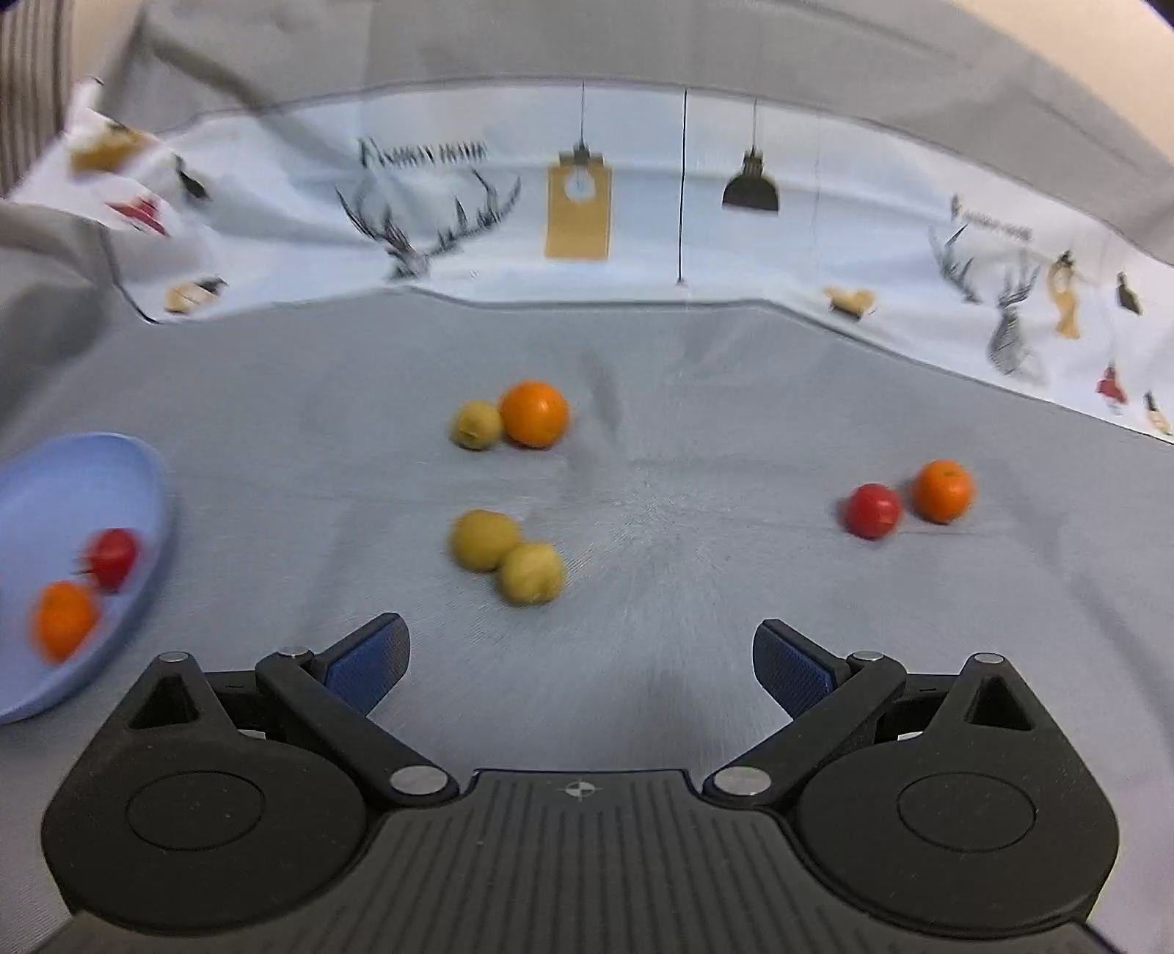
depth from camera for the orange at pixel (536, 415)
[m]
about 0.276 metres
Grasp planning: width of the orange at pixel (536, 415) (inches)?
about 1.5 inches
